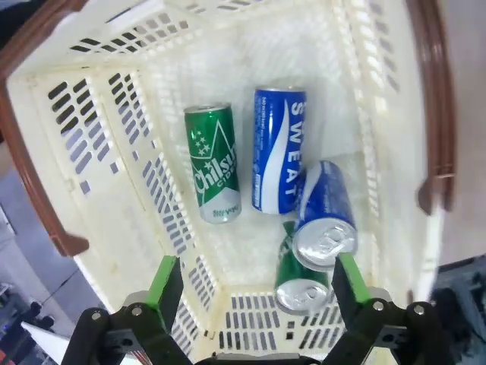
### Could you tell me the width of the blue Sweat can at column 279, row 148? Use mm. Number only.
48

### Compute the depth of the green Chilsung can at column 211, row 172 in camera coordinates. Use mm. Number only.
288

